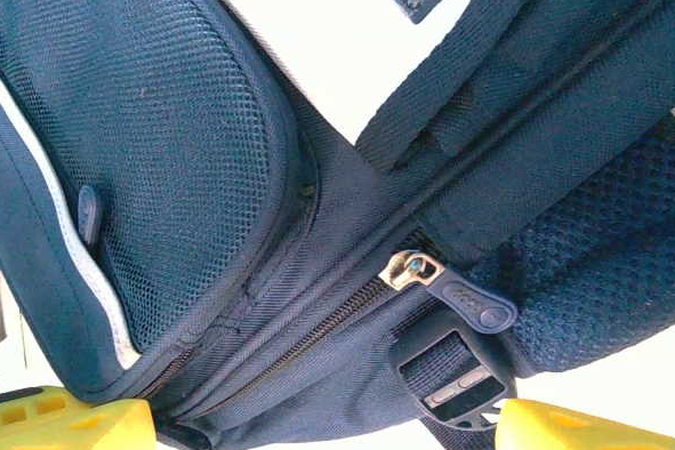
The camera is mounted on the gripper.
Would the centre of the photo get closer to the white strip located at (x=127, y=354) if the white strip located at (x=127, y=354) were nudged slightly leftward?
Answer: No
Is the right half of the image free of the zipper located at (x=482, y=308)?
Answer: No
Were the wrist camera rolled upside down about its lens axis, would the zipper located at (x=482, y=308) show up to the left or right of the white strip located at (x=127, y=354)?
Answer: Left
